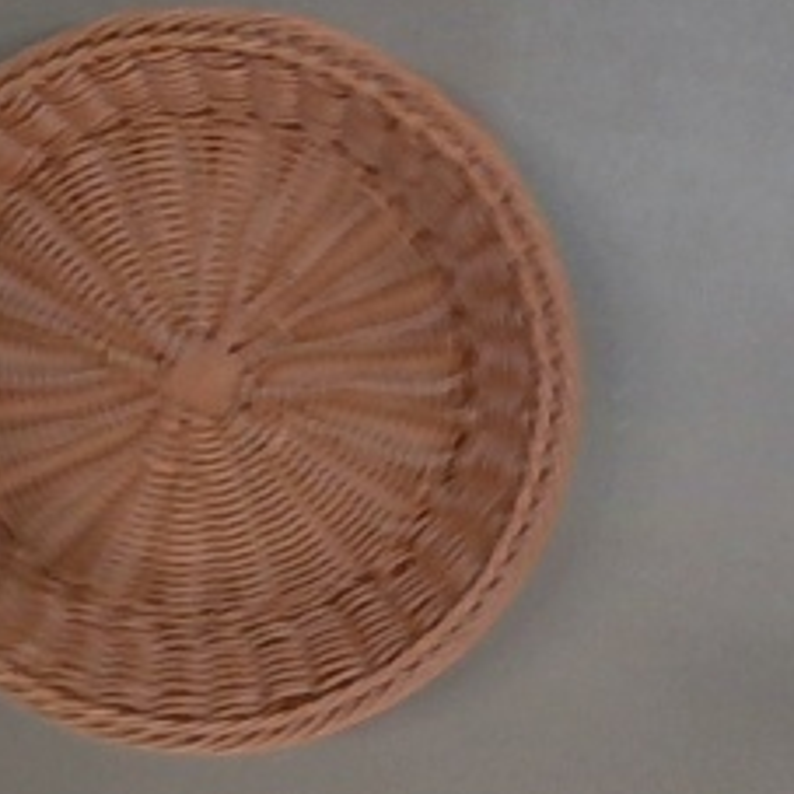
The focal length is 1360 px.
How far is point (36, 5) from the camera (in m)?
0.558
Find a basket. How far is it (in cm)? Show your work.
Position in the image: (197, 341)
Opposite edges: (201, 12), (201, 750)
Size in the image = 750 - 12 = 738 px
Real size ≈ 29.0 cm
Distance = focal length × real size / size in the image = 1360 × 29.0 / 738 = 53.4 cm
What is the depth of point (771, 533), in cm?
58.2
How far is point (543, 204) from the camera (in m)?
0.564
